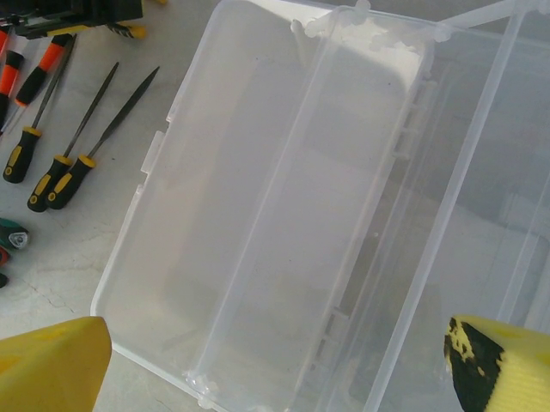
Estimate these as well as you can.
What depth does the camera see the surface at [13, 141] at? A rough figure will do. Answer: About 368 millimetres
What depth does the camera see the surface at [72, 250] at? A rough figure will do. Answer: About 328 millimetres
What depth does the camera see the surface at [58, 66] at? A rough figure will do. Answer: About 365 millimetres
What depth does the camera see the surface at [355, 283] at? A rough figure will do. Answer: About 260 millimetres
What depth does the camera see the surface at [454, 148] at? A rough figure will do. Answer: About 257 millimetres
What depth does the camera see the surface at [23, 229] at? A rough figure will do. Answer: About 334 millimetres
camera to the surface at [328, 247] distance pls
A rough figure will do. Answer: About 269 millimetres
